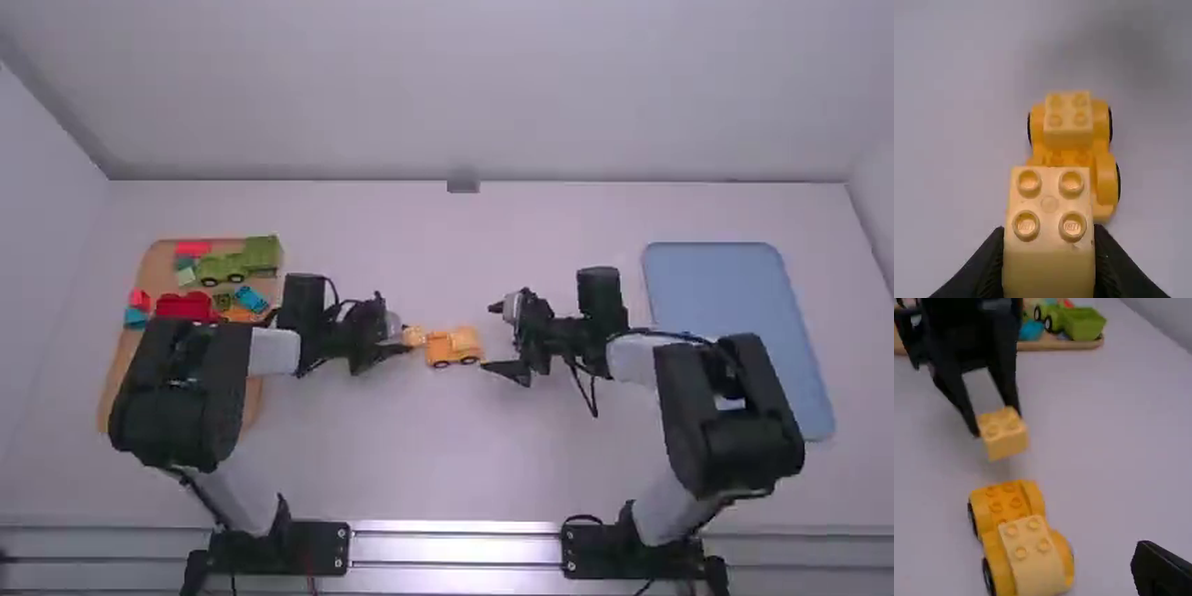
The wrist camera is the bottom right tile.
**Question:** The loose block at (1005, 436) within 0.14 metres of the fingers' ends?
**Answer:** yes

